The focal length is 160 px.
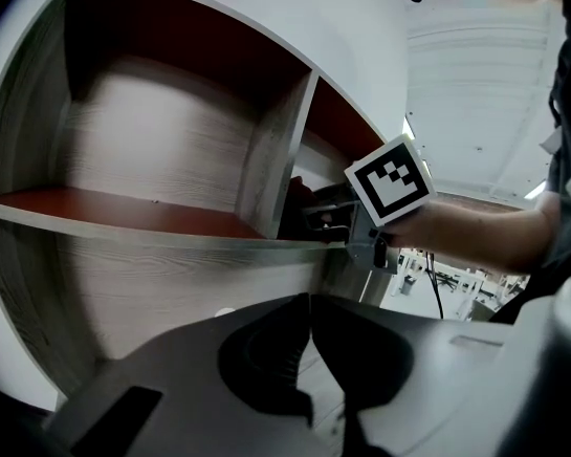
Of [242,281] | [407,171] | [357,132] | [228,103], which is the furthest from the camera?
[242,281]

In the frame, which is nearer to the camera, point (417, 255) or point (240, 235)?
point (240, 235)

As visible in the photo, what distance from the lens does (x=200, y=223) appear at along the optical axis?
0.168m

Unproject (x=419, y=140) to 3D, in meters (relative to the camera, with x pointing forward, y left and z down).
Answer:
(2.073, -2.475, -1.628)

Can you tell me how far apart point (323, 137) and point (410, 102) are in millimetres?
2370

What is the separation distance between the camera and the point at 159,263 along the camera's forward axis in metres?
0.227

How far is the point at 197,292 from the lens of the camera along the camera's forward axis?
0.908ft

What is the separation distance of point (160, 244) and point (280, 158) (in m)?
0.143

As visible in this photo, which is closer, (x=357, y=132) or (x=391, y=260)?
(x=391, y=260)

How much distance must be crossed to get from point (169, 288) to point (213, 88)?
0.342 metres

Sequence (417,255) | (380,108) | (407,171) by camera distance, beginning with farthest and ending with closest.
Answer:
(417,255) > (380,108) > (407,171)

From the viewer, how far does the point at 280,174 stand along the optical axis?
16.3 cm

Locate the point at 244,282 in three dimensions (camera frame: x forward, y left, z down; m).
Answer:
(0.328, 0.087, 0.114)

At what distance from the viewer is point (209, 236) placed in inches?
5.53

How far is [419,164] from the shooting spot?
0.098 m

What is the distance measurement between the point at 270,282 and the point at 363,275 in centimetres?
23.8

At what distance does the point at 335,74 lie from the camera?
11.06 inches

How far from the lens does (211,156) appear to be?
0.750ft

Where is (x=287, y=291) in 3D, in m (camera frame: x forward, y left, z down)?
(0.409, -0.004, 0.169)

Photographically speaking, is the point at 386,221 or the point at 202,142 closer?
the point at 386,221

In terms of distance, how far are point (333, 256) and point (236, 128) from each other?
1.346ft

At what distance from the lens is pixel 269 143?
0.191 m

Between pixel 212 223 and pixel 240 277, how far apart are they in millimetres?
175
